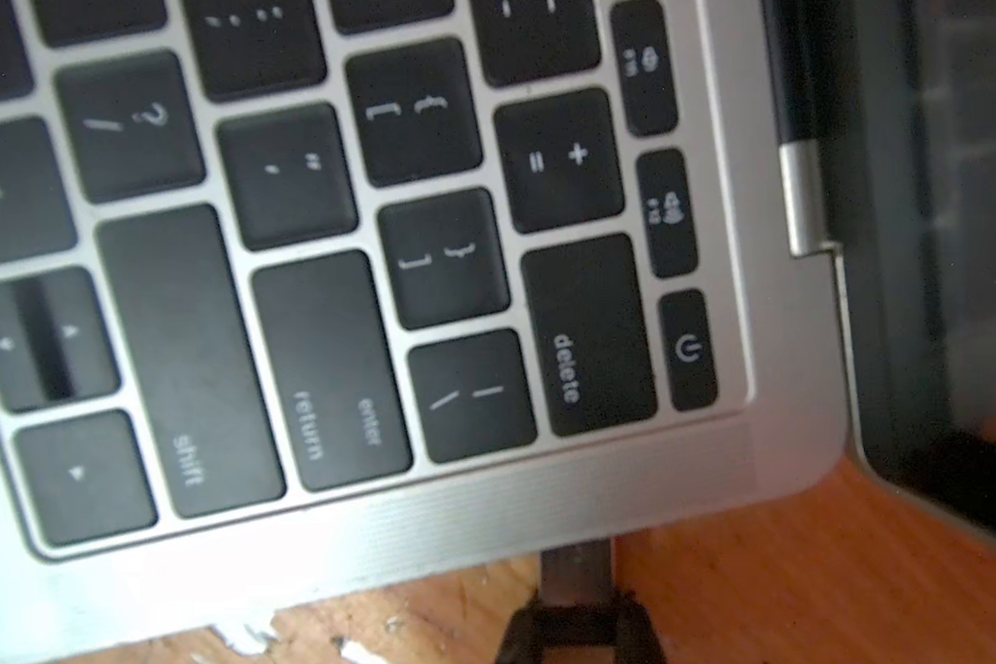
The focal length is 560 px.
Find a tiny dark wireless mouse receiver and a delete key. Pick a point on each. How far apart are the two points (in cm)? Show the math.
Tiny dark wireless mouse receiver: at (576, 573), depth ≈ 9.1 cm
Delete key: at (589, 333), depth ≈ 8.2 cm
Difference across the image ≈ 3.7 cm
Depth difference = 9.1 - 8.2 = 0.9 cm
Total distance = sqrt(difference across the image^2 + depth difference^2) = sqrt(3.7^2 + 0.9^2) = 3.8 cm
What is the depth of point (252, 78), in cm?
7.0
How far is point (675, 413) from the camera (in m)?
0.086
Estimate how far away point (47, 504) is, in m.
0.079
